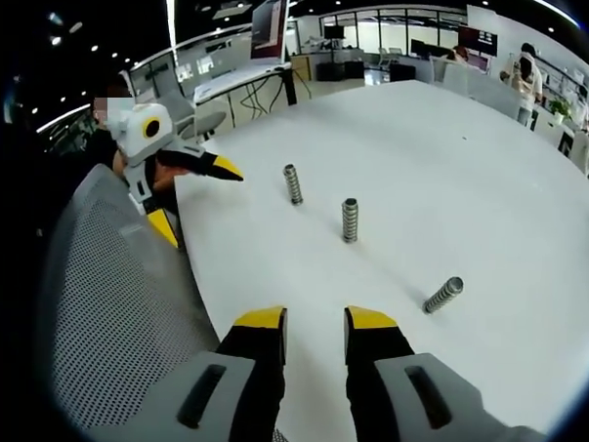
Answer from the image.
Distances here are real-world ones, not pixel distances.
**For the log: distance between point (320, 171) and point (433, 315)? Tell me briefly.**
Just about 26.1 centimeters.

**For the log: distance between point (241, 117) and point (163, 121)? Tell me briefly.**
Just about 276.7 centimeters.

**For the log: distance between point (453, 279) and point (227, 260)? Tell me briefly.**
Just about 23.4 centimeters.

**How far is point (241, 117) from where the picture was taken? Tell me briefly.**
Approximately 257.0 centimeters.

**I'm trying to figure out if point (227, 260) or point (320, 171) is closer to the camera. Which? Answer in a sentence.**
Point (227, 260) is in front.

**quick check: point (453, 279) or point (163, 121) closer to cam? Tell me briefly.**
Going with point (453, 279).

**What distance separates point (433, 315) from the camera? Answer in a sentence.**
That's 14.7 centimeters.

